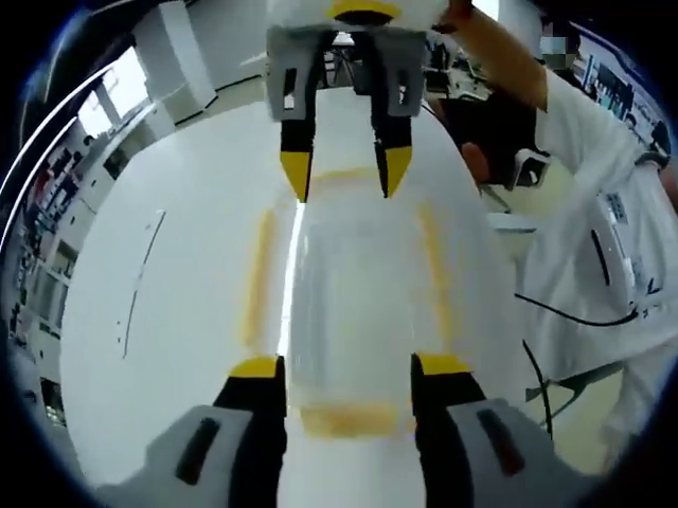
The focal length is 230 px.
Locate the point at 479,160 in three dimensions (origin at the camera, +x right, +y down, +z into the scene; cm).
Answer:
(50.7, -34.8, 67.6)

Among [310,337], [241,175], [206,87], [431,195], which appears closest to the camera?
[310,337]

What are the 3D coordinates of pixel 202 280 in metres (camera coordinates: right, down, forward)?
(-0.189, 0.038, 0.254)

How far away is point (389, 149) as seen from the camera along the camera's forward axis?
137 millimetres

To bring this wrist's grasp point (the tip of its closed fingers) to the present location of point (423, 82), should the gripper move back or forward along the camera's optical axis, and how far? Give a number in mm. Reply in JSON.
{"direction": "back", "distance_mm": 22}

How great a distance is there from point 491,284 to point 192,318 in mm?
368

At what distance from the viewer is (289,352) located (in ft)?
0.67

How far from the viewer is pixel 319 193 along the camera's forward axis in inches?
11.99

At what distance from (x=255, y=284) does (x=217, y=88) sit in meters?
4.88

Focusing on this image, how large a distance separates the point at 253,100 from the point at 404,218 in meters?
3.26

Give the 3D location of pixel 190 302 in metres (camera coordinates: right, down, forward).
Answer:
(-0.205, 0.066, 0.241)

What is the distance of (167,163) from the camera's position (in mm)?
450

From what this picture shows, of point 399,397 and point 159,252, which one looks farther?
point 159,252

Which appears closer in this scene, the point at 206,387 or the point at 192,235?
the point at 206,387

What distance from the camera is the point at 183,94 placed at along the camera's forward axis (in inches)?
85.62

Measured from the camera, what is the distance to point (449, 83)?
3.984 feet

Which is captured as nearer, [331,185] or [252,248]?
[252,248]

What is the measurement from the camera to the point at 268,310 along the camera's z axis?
229 millimetres

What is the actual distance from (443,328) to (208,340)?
263 millimetres

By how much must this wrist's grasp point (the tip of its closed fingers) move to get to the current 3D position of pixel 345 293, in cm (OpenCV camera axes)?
(0.4, -0.8, 10.7)

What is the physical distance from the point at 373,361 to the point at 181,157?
64.3cm

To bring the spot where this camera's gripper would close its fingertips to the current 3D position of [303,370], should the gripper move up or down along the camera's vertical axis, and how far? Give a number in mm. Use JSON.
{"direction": "down", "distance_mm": 65}

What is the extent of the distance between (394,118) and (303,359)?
8.64 inches

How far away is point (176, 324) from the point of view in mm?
226

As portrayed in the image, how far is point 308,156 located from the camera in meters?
0.14

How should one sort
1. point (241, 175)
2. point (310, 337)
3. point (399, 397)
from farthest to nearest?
point (241, 175), point (310, 337), point (399, 397)

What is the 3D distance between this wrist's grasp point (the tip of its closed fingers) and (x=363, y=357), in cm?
9.1
